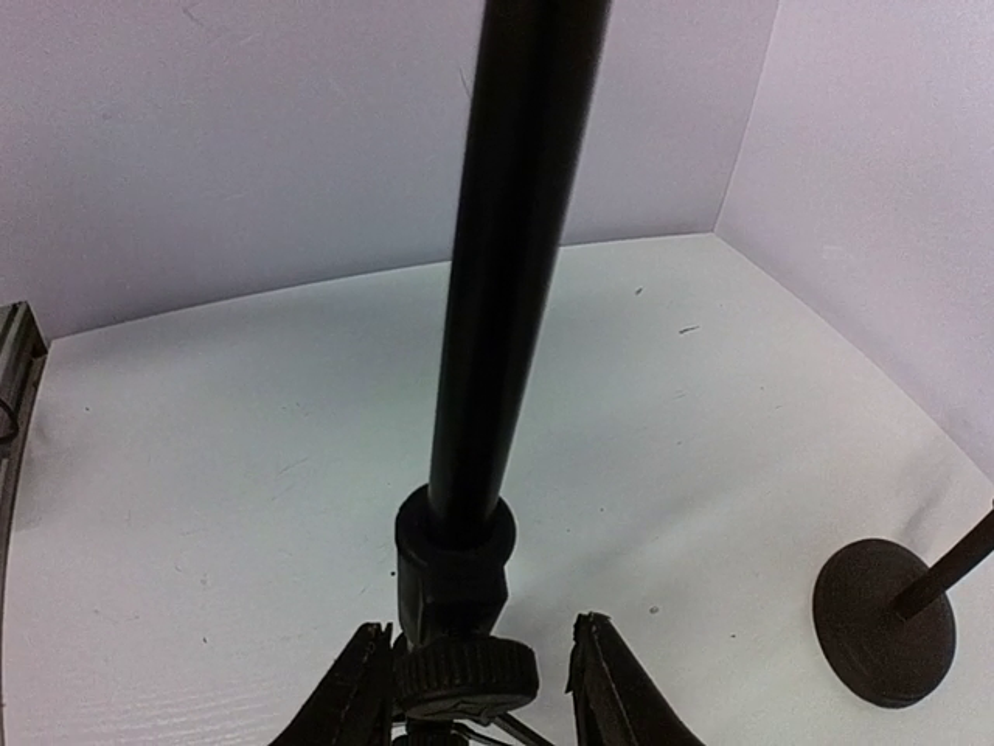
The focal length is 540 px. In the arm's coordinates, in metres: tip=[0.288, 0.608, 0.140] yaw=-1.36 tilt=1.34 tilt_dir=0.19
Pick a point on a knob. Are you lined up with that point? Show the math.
Knob: at (462, 673)
Where the gripper would land if lowered vertically: (482, 646)
Error right in the image ≈ -0.005 m
Error up in the image ≈ -0.013 m
Image right, in the arm's axes = (cos(yaw), sin(yaw)) = (cos(-1.36), sin(-1.36)) = (0.209, -0.978)
Image up, in the arm's axes = (-sin(yaw), cos(yaw)) = (0.978, 0.209)
Move = error right · image right + error up · image up = -0.005 · (0.209, -0.978) + (-0.013) · (0.978, 0.209) = (-0.014, 0.002) m
Target = tip + move = (0.288, 0.608) + (-0.014, 0.002) = (0.274, 0.610) m
Length of the move = √((-0.014)² + 0.002²) = 0.014 m
Lined up (within 0.02 m)? 0.014 < 0.02, so yes
